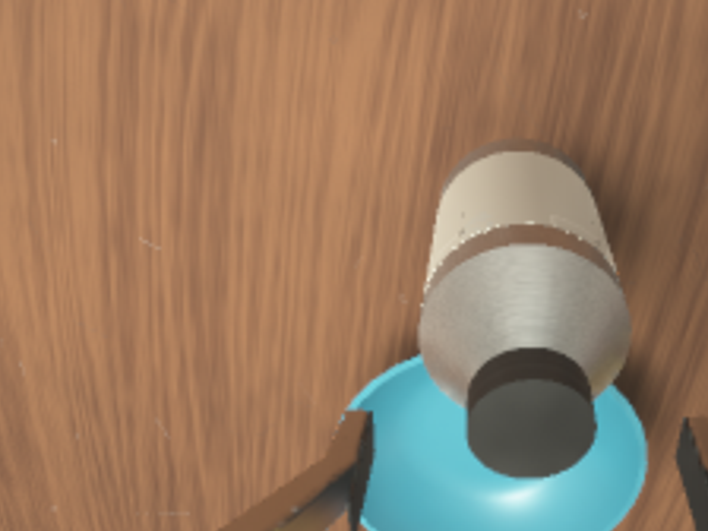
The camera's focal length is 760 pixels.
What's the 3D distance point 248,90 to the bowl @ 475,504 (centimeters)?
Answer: Somewhere around 21.0 cm.
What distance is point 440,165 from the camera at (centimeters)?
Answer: It's roughly 27.4 cm from the lens.
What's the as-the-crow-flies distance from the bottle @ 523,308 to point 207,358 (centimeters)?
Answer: Looks like 19.1 cm.
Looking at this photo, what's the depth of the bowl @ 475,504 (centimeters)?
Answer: The camera is 33.7 cm from the bowl @ 475,504.
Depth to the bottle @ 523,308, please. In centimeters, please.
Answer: Roughly 17.8 cm from the viewpoint.
